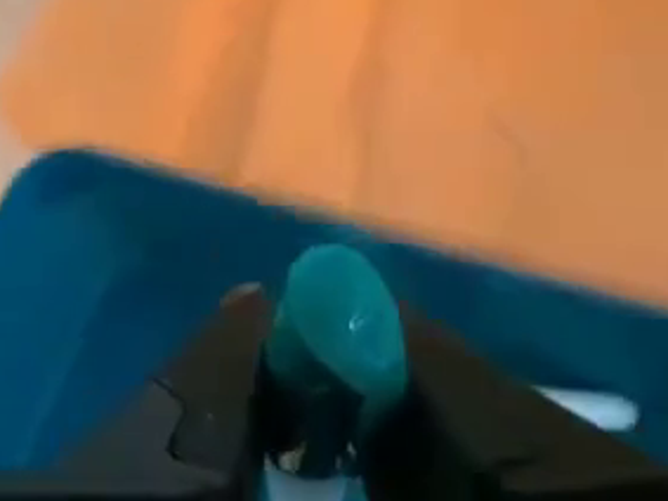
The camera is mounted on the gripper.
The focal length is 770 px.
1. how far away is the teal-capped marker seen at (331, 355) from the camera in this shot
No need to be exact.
about 7 cm
